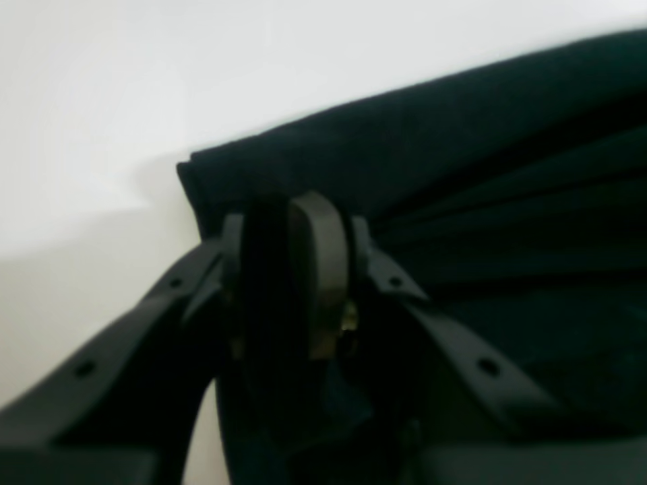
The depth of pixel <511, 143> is 13.7 centimeters.
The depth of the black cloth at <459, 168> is 13.6 centimeters.
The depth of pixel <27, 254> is 13.5 centimeters.
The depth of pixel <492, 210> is 13.9 centimeters.
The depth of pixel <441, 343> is 6.9 centimeters.
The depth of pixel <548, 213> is 14.1 centimeters.
